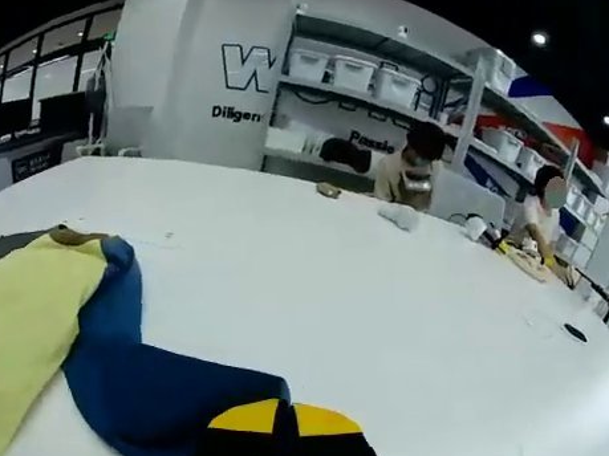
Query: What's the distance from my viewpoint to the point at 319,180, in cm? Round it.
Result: 236
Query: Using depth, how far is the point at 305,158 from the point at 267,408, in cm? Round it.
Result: 195
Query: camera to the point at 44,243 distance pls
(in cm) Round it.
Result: 29
